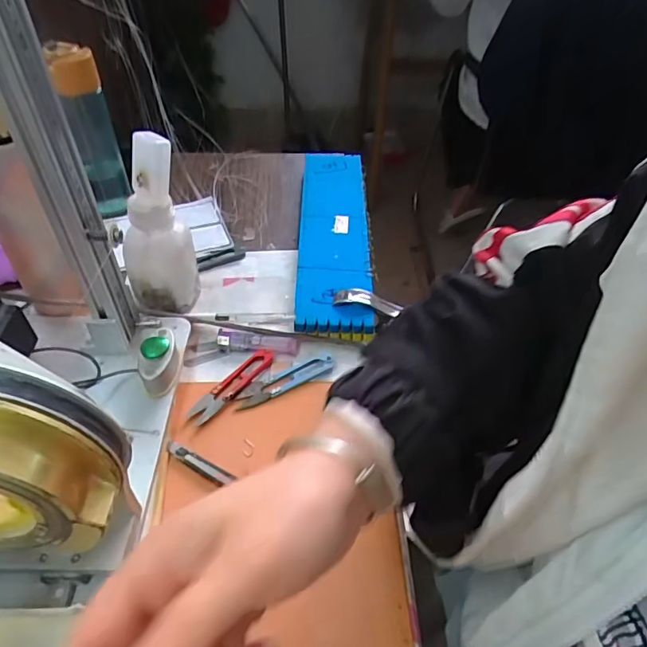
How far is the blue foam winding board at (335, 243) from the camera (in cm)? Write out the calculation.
Edge pixels: (335, 153), (335, 333)
Physical size ≈ 22.0 cm
Size in pixels = 333 - 153 = 180 px
Focal length ≈ 490 px
Depth = focal length × physical size / size in pixels = 490 × 22.0 / 180 = 59.9 cm
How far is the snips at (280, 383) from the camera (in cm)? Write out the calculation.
Edge pixels: (243, 399), (335, 361)
Physical size ≈ 9.1 cm
Size in pixels = √((335 - 243)² + (399 - 361)²) = 100 px
Depth = focal length × physical size / size in pixels = 490 × 9.1 / 100 = 44.6 cm
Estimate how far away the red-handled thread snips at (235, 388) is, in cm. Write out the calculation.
Edge pixels: (187, 421), (269, 350)
Physical size ≈ 9.9 cm
Size in pixels = √((269 - 187)² + (421 - 350)²) = 108 px
Depth = focal length × physical size / size in pixels = 490 × 9.9 / 108 = 44.9 cm
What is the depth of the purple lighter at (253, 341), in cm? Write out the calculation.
Edge pixels: (216, 338), (299, 347)
Physical size ≈ 8.1 cm
Size in pixels = √((299 - 216)² + (347 - 338)²) = 83 px
Depth = focal length × physical size / size in pixels = 490 × 8.1 / 83 = 47.8 cm
